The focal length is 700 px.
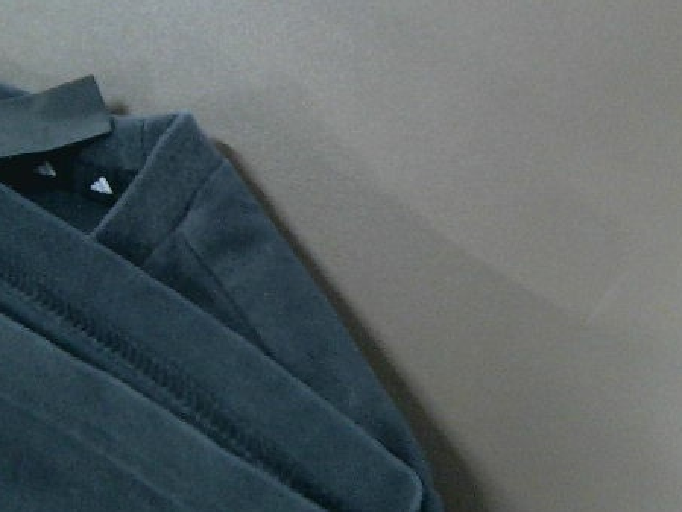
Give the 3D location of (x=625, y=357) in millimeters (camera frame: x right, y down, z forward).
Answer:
(74, 27, 182)

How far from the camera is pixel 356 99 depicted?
0.187m

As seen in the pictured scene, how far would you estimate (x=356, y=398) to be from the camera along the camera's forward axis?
7.02 inches

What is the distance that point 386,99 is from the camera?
186 millimetres

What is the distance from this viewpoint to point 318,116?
18.9 centimetres

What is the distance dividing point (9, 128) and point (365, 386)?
11.9 cm

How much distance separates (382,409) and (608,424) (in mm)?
61

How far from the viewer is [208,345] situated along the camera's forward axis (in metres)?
0.181

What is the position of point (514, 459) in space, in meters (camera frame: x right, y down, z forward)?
(0.046, 0.055, 0.188)

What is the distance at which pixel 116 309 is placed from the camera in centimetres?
18.5

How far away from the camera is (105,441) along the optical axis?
183 mm

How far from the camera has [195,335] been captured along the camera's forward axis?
181 mm

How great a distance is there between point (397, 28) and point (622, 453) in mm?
127

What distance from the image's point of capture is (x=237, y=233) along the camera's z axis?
18.5cm

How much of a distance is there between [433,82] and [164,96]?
7.4 centimetres

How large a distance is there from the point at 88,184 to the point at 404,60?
0.302 feet

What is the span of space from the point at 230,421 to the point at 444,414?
57 millimetres

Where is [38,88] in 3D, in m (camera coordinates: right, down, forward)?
(-0.085, -0.047, 0.200)
